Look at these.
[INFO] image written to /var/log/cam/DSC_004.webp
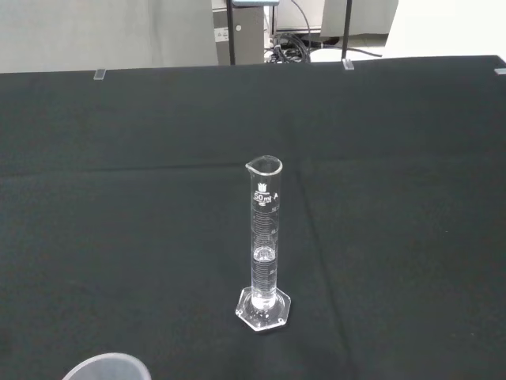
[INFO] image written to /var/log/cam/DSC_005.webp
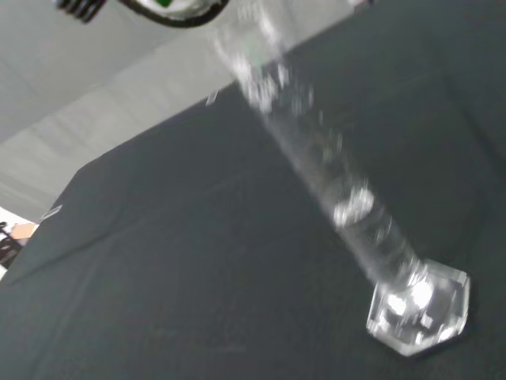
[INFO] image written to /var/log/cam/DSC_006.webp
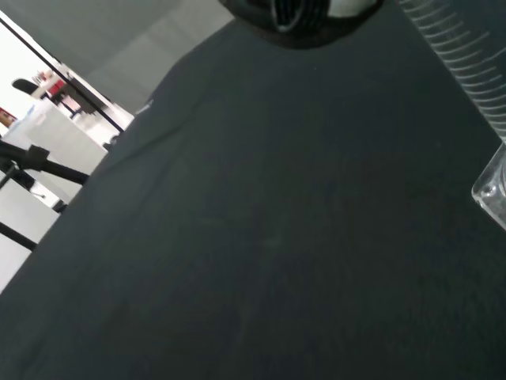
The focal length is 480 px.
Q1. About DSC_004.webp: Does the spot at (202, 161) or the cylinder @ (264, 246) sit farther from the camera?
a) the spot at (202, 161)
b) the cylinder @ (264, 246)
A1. a

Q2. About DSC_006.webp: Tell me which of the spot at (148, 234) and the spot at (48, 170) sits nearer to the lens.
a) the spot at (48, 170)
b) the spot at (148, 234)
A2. b

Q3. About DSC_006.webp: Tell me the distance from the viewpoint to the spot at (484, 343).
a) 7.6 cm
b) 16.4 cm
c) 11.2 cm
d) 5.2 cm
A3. b

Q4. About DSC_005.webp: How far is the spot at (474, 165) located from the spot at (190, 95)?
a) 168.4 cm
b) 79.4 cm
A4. a

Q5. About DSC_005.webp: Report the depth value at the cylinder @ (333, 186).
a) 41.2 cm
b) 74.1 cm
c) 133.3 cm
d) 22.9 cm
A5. d

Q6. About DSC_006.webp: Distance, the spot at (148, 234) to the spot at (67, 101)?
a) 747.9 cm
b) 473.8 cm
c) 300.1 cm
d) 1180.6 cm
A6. a

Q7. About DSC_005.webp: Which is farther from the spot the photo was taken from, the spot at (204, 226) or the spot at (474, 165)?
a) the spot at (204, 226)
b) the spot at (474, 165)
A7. a

